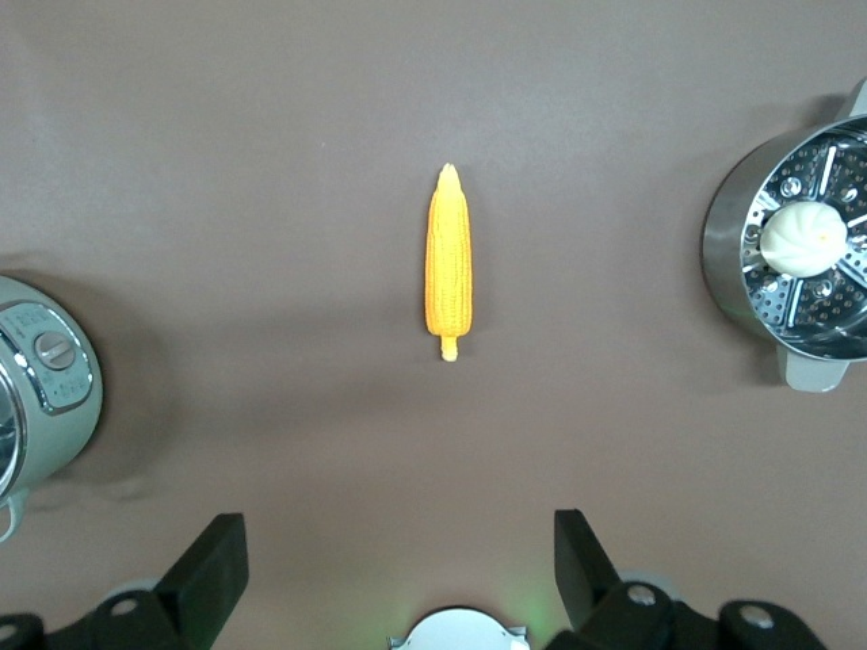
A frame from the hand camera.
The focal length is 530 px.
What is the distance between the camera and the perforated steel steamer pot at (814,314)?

Its depth is about 57.8 centimetres.

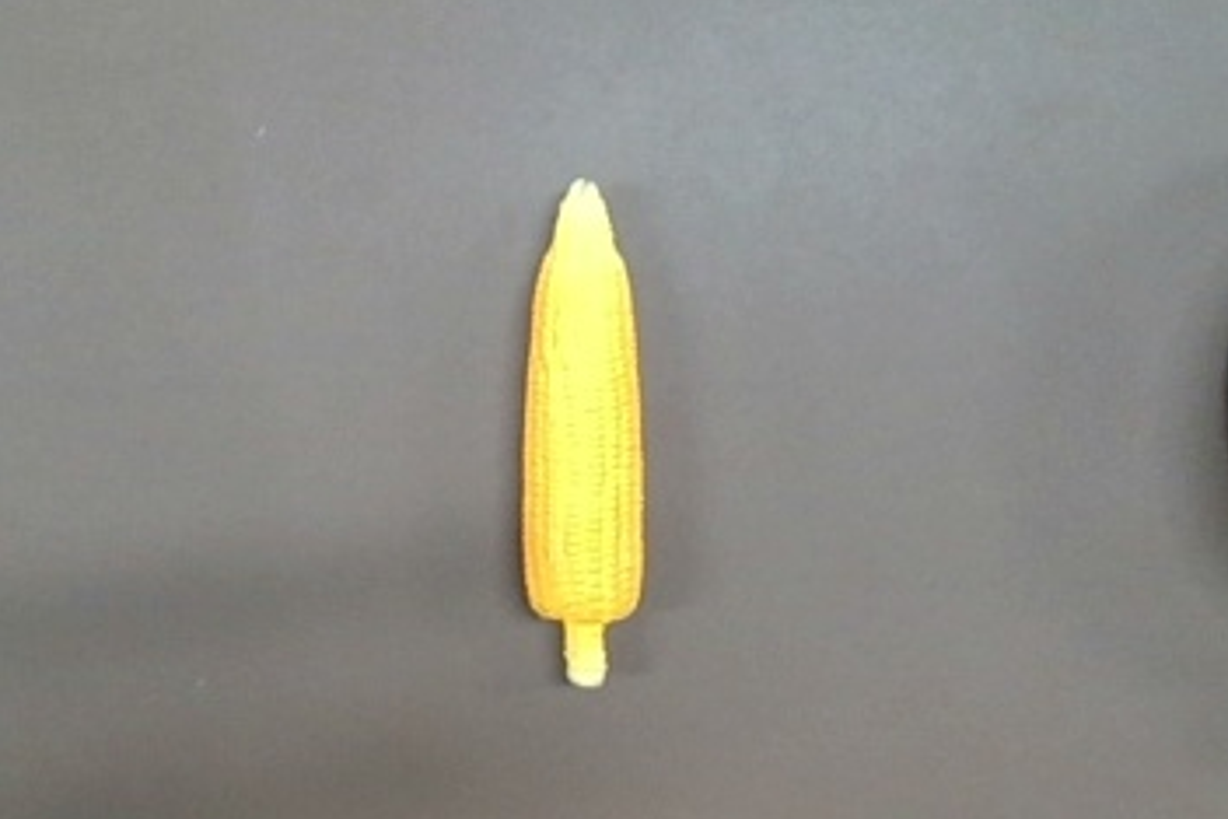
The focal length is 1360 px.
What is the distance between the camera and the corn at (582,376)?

Its depth is about 53.7 centimetres.

